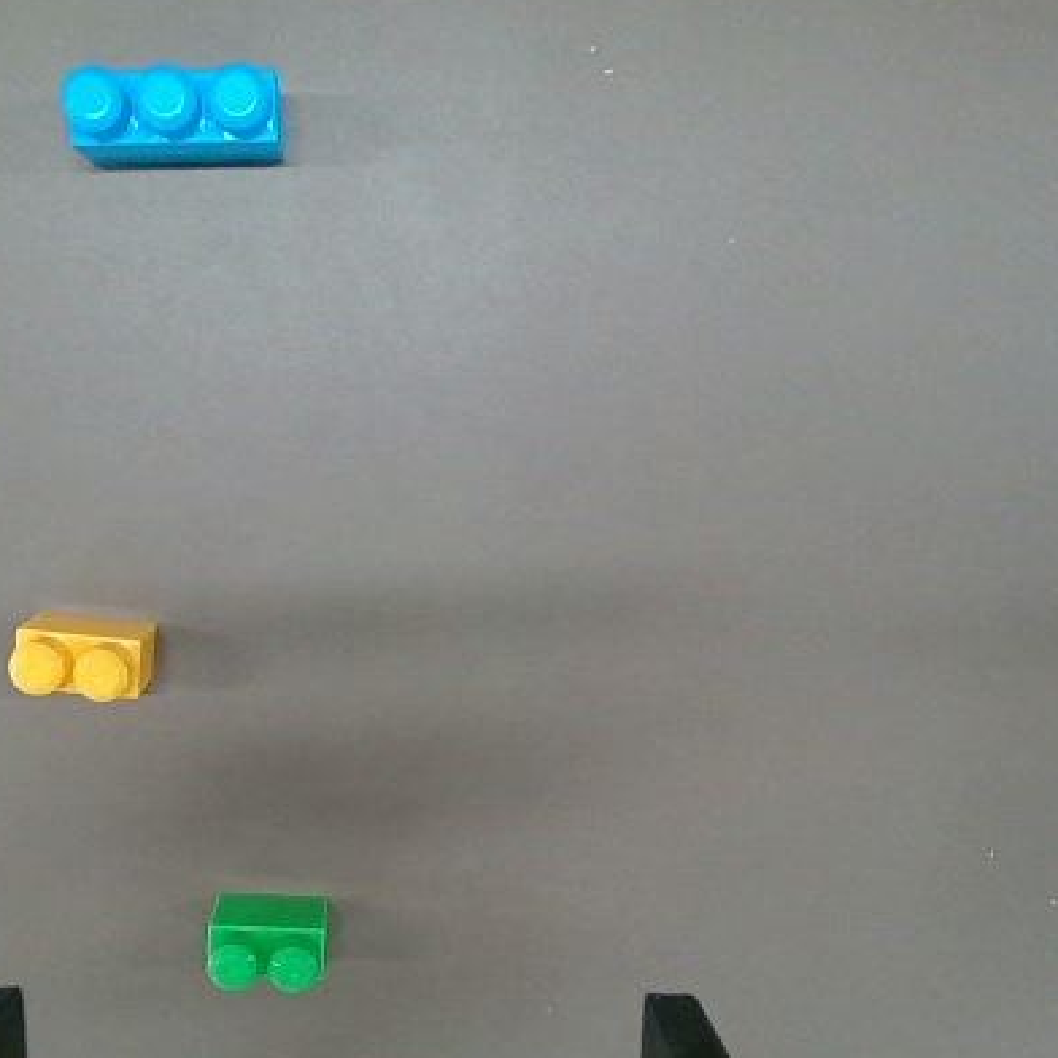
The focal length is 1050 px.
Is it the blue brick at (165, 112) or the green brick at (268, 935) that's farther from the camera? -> The green brick
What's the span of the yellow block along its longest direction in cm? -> Approximately 6.6 cm
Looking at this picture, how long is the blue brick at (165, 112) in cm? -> Approximately 9.4 cm
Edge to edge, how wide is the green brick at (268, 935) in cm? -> Approximately 6.2 cm
